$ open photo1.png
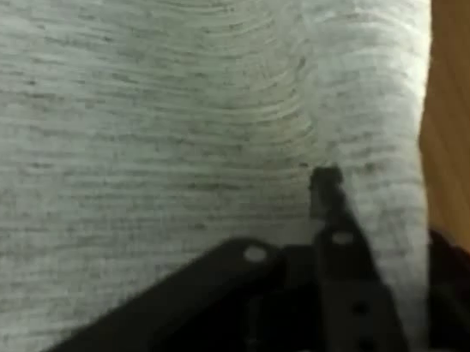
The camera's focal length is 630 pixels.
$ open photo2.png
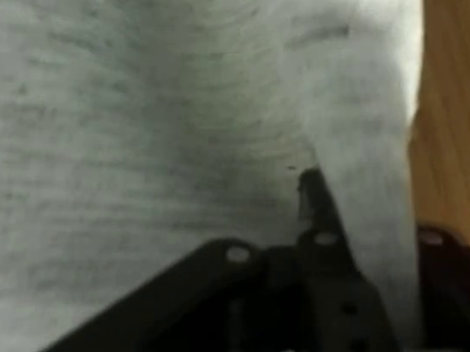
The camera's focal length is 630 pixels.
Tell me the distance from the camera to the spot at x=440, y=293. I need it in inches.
4.3 inches.
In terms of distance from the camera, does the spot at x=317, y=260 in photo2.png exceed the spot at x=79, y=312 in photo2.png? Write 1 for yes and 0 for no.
0
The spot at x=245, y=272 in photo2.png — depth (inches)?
4.6 inches.
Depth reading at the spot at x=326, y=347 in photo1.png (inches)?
3.6 inches.
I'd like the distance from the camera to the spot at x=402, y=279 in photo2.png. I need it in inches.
5.0 inches.
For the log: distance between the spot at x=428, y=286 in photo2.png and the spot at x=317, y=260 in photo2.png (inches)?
0.8 inches.
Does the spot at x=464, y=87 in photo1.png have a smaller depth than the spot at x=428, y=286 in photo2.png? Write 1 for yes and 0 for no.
0
